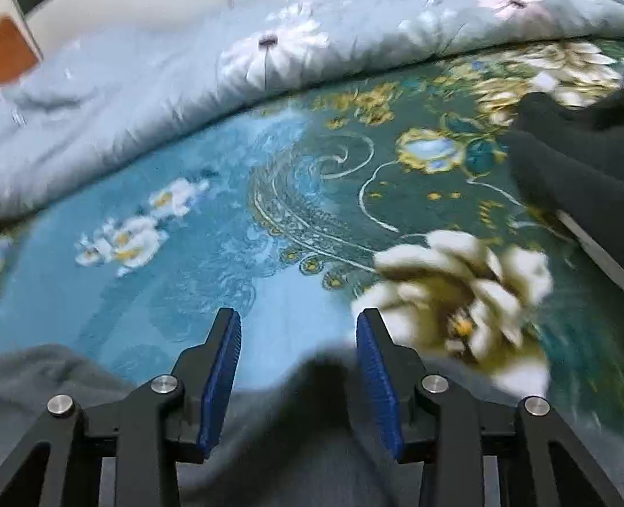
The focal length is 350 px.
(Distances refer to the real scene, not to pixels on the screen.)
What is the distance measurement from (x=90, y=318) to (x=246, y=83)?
0.41m

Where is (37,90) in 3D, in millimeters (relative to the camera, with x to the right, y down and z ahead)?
(-799, -462, 710)

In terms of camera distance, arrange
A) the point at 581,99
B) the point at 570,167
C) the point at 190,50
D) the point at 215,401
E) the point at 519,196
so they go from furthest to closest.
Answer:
the point at 190,50
the point at 581,99
the point at 519,196
the point at 570,167
the point at 215,401

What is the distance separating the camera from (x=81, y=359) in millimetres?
266

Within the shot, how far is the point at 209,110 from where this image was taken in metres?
0.52

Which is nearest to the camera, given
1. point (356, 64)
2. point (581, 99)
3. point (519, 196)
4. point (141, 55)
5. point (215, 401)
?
point (215, 401)

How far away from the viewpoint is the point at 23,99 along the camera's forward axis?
674 mm

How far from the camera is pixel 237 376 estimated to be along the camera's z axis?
24.8 cm

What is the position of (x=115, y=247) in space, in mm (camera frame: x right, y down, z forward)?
(-258, -4, 413)

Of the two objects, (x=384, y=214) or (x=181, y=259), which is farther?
(x=181, y=259)

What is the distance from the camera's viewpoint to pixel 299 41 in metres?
0.49

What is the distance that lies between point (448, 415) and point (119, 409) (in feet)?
0.25

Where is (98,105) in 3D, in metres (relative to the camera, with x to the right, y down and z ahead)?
(-0.492, -0.335, 0.652)

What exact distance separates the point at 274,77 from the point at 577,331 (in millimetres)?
510

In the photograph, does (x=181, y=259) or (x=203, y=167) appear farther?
(x=203, y=167)

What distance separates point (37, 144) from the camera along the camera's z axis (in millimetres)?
622

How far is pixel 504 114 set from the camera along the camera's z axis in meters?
0.35

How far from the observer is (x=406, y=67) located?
0.48m

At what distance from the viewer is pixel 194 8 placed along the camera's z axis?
1335 mm

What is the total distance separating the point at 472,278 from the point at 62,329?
43.6 centimetres

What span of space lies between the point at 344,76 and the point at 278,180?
0.803 ft

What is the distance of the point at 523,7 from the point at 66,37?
6.513 ft

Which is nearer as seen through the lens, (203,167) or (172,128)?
(203,167)
